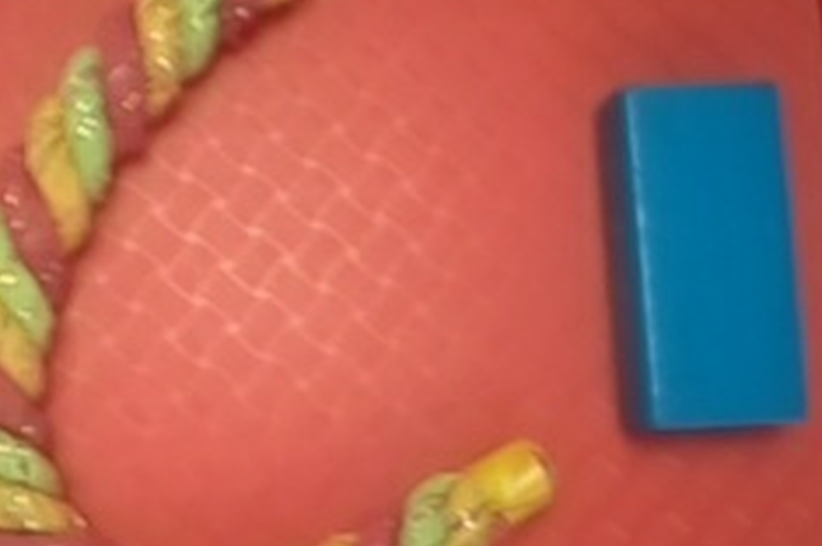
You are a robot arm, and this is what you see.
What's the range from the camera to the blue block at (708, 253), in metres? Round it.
0.21 m
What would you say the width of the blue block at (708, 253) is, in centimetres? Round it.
3 cm
